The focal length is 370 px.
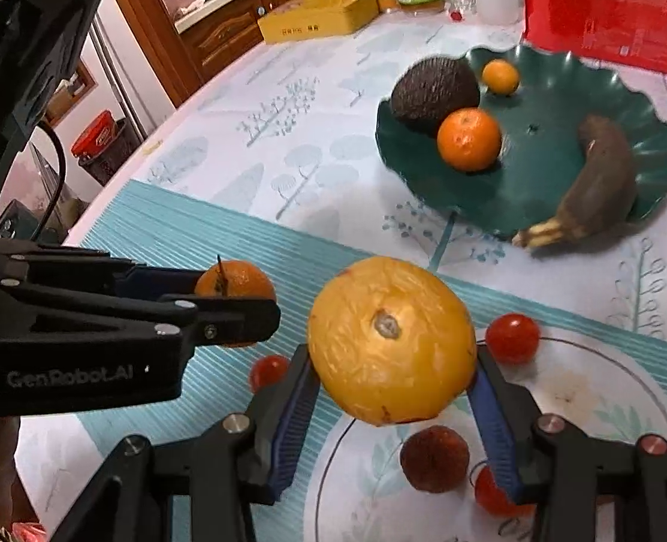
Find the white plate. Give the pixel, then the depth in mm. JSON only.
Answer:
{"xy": [619, 384], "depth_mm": 140}

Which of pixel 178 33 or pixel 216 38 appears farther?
pixel 216 38

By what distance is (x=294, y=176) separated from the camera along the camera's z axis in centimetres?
30.3

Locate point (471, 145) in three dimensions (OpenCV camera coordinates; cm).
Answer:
(8.9, -8.2, 21.7)

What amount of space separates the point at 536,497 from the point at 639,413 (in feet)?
0.431

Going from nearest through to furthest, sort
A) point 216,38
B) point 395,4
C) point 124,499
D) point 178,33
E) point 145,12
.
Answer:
point 124,499 → point 395,4 → point 145,12 → point 178,33 → point 216,38

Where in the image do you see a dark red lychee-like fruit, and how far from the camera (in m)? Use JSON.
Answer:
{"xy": [434, 457], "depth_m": 0.136}

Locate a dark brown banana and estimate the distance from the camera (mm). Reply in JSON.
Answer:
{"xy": [601, 180], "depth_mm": 150}

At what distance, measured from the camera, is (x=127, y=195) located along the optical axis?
39.6 cm

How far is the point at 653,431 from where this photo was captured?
119 mm

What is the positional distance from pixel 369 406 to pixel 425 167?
191mm

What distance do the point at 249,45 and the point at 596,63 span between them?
56.05 inches

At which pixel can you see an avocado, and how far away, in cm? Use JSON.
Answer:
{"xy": [434, 95], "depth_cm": 23.6}

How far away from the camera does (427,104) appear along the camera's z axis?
239 millimetres

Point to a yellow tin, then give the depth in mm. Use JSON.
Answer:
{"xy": [319, 17], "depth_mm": 456}

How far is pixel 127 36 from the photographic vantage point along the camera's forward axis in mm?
1022

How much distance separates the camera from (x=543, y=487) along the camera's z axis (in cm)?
5.9

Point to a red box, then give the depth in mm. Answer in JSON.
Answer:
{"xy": [637, 18], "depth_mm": 208}

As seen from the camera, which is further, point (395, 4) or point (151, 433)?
point (395, 4)

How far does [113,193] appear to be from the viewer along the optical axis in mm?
418

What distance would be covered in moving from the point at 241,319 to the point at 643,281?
219 millimetres

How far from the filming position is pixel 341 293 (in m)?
0.113

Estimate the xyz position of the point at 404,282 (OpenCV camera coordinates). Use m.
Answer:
(0.021, 0.003, 0.108)
